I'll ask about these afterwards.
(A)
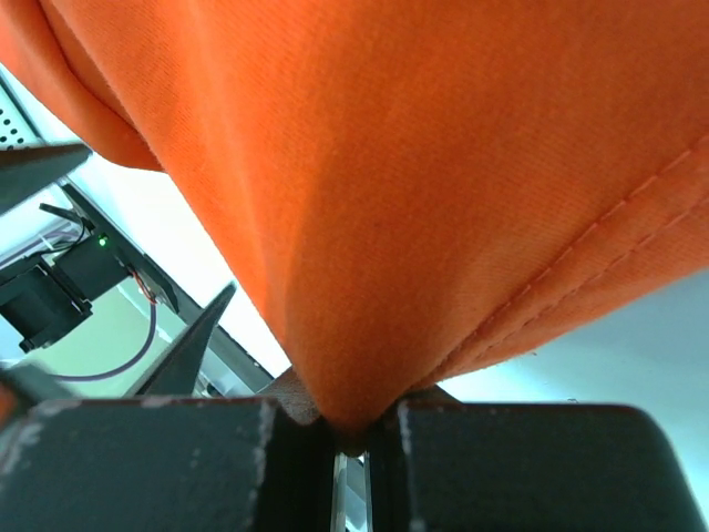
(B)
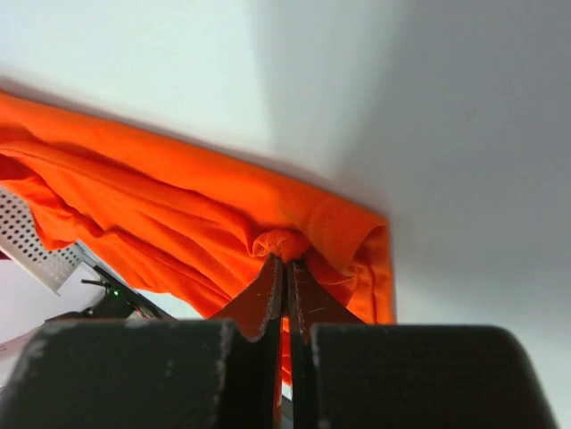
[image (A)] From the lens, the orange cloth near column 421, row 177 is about 6.9 cm away.
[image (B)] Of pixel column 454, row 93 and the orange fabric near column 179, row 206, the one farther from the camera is the orange fabric near column 179, row 206.
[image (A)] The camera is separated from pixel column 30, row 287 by 44.9 cm.
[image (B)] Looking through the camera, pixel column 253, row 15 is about 9.3 cm away.
